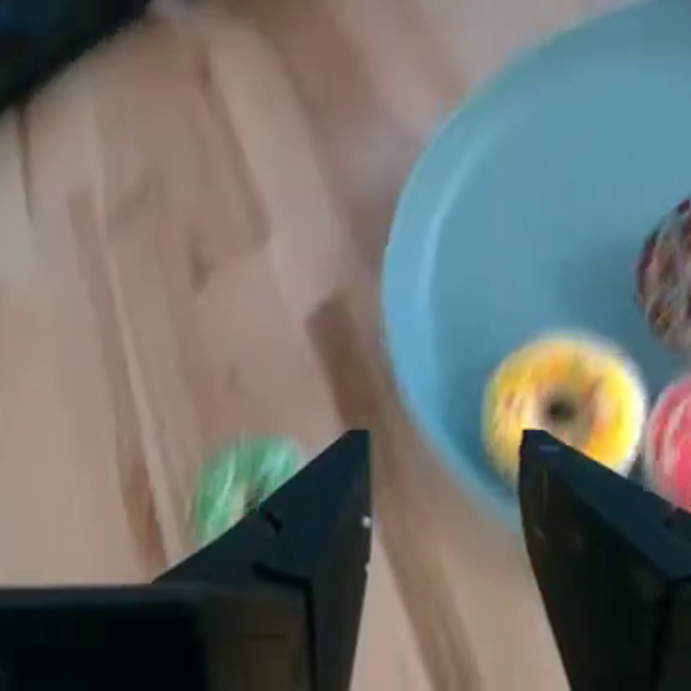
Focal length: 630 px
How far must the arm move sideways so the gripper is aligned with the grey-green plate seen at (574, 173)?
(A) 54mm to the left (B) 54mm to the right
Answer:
B
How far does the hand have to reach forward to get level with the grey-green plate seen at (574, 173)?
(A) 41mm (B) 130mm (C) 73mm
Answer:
B
